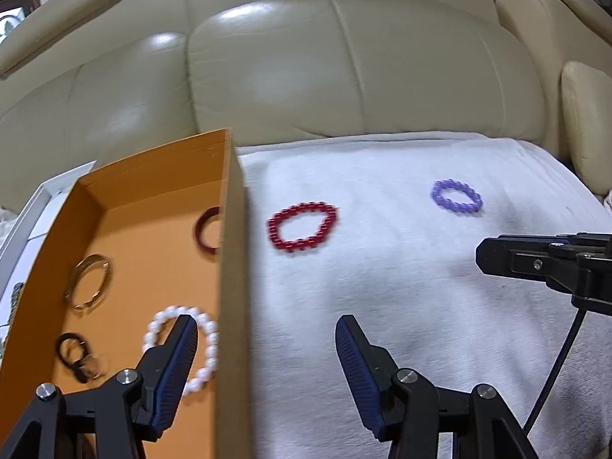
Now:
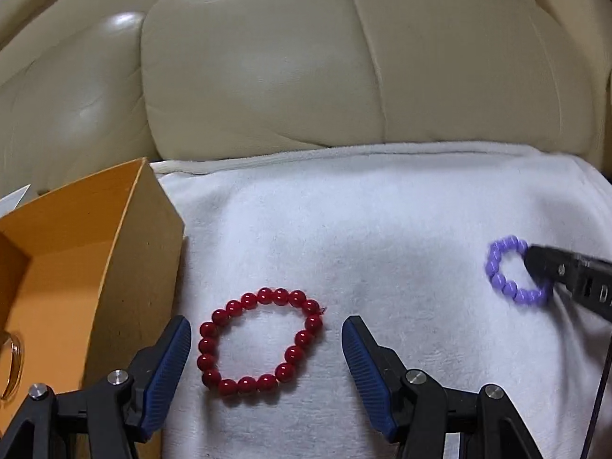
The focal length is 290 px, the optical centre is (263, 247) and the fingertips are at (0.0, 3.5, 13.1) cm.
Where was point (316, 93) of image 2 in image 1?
[320, 101]
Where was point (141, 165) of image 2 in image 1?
[228, 131]
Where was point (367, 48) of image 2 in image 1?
[354, 69]
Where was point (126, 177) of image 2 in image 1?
[212, 140]
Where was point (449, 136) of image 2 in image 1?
[413, 127]
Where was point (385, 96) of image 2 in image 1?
[366, 102]
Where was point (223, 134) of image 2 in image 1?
[257, 128]
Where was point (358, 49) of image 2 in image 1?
[347, 71]
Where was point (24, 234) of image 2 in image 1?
[107, 187]
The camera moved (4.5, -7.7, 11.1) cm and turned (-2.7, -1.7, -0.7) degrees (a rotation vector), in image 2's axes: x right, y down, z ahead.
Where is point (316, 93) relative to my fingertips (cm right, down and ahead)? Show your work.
Same point in image 1: (320, 101)
Lens distortion: too large to triangulate
Depth ≈ 22.8 cm
Right of the camera ≈ 4.7 cm
Down from the camera ≈ -13.7 cm
From the fingertips = (right, down, depth) − fingertips = (4.7, -13.7, 22.8) − (0.0, 3.5, 13.1) = (4.7, -17.2, 9.7) cm
Between the fingers? no
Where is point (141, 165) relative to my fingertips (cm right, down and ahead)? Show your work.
Same point in image 1: (228, 131)
Lens distortion: too large to triangulate
Depth ≈ 14.8 cm
Right of the camera ≈ -6.8 cm
Down from the camera ≈ -4.6 cm
From the fingertips = (right, down, depth) − fingertips = (-6.8, -4.6, 14.8) − (0.0, 3.5, 13.1) = (-6.8, -8.1, 1.7) cm
Between the fingers? no
